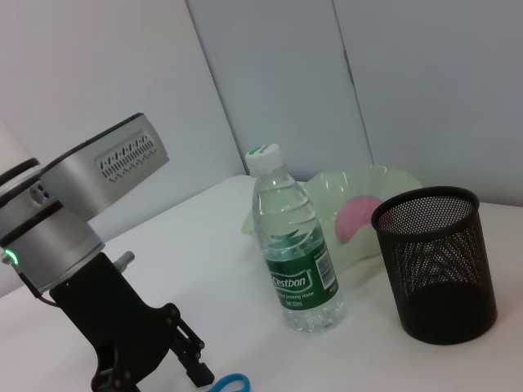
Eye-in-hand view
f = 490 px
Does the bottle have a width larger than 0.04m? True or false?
True

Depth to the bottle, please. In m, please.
0.437m

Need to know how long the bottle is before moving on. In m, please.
0.180m

